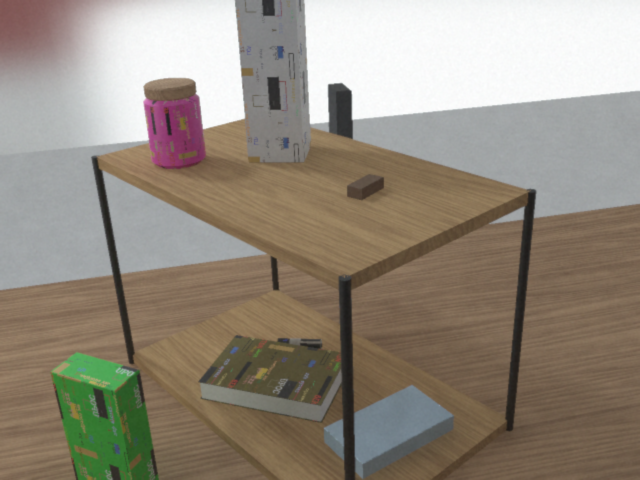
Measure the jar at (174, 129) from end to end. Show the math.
Physical size ≈ 10.8 cm
Opposite edges: (168, 78), (179, 168)
Apparent size = sqrt((179 - 168)^2 + (168 - 78)^2) = 91 px
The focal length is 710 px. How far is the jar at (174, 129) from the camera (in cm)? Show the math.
Distance from the camera = focal length * physical size / apparent size = 710 * 10.8 / 91 = 84.3 cm
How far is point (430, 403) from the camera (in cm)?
89.6
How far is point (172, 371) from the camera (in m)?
1.018
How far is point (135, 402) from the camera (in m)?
0.765
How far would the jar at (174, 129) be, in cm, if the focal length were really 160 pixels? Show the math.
Distance from the camera = focal length * physical size / apparent size = 160 * 10.8 / 91 = 19.0 cm
